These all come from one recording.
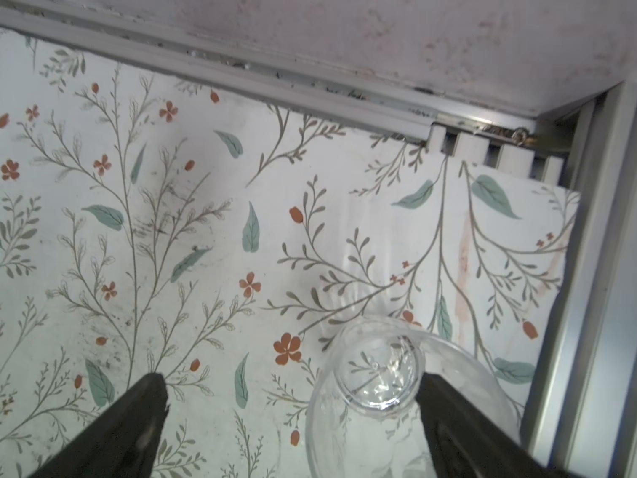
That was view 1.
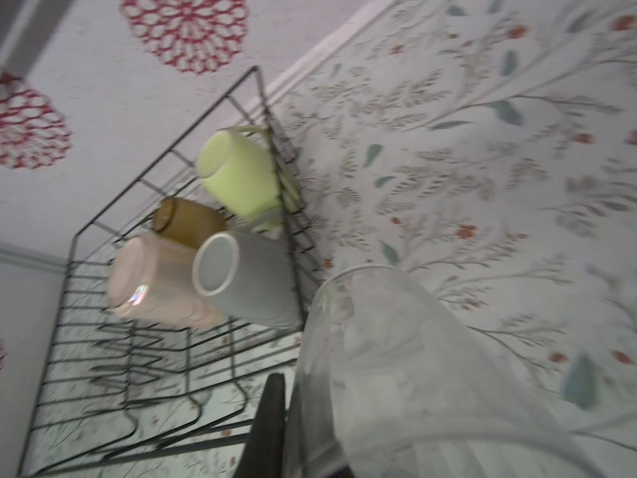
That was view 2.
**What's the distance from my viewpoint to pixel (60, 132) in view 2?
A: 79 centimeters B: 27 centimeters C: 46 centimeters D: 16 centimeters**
C

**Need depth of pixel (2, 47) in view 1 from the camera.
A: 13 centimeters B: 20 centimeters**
B

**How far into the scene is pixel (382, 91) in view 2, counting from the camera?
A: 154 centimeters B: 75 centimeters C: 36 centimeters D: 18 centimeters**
C

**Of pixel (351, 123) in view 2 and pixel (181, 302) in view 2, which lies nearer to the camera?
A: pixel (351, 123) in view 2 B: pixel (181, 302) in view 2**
B

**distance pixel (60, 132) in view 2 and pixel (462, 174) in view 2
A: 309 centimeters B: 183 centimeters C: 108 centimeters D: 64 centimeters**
D

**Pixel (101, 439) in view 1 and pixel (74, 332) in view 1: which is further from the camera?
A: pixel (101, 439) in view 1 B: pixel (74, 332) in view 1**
B

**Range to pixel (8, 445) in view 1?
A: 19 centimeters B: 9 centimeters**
A

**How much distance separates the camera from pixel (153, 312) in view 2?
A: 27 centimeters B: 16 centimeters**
A

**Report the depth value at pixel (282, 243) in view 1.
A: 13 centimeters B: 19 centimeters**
B

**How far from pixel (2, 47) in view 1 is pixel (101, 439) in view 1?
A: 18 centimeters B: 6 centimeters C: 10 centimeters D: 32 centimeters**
D

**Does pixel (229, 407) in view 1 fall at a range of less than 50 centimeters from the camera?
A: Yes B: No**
A

